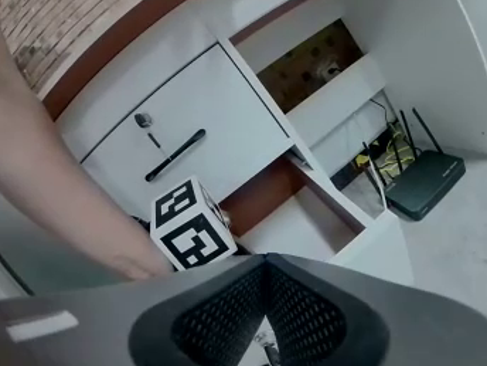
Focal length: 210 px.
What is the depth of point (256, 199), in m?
0.437
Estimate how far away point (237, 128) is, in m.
0.306
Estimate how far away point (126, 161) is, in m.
0.281
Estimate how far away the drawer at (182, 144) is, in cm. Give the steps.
Actual span ≈ 18.1 cm
Endpoints: (146, 99), (224, 197)
Span in pixels = √((224 − 146)² + (197 − 99)²) = 125 px
Depth = focal length × actual span ÷ span in pixels = 210 × 18.1 ÷ 125 = 30.4 cm
